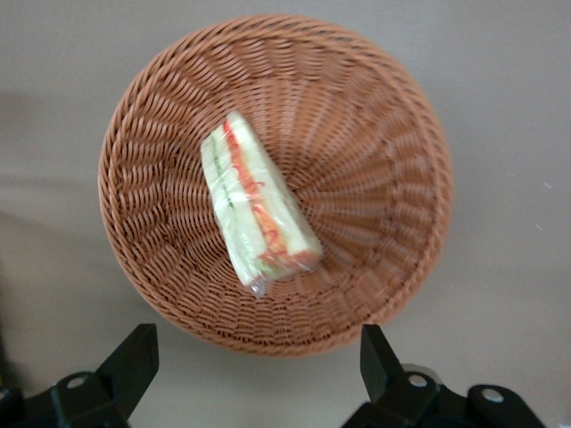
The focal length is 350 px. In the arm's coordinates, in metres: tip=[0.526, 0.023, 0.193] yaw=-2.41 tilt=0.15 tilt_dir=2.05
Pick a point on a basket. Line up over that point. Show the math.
Basket: pixel (343, 120)
Going straight down, the gripper lands at: (271, 271)
Gap right in the image ≈ 0.058 m
Gap up in the image ≈ 0.088 m
Image right, in the arm's axes = (cos(yaw), sin(yaw)) = (cos(-2.41), sin(-2.41)) = (-0.744, -0.668)
Image up, in the arm's axes = (-sin(yaw), cos(yaw)) = (0.668, -0.744)
Move = gap right * image right + gap up * image up = 0.058 * (-0.744, -0.668) + 0.088 * (0.668, -0.744) = (0.016, -0.104) m
Target = tip + move = (0.526, 0.023) + (0.016, -0.104) = (0.542, -0.081) m
Distance to move = sqrt(0.016^2 + (-0.104)^2) = 0.105 m
Lined up already (within 0.02 m)? 0.105 >= 0.02, so no
